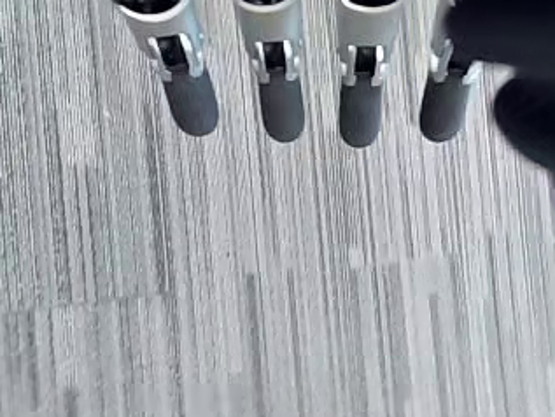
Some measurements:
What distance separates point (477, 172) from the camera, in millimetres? 1137 mm.
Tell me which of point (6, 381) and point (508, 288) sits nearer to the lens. Point (6, 381).
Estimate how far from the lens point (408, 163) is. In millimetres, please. 994 mm.
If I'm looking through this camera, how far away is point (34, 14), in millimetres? 636 mm.
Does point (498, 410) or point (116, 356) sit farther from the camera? Point (498, 410).
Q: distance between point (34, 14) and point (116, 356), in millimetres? 393 mm.
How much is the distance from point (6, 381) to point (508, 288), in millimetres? 1003 mm.
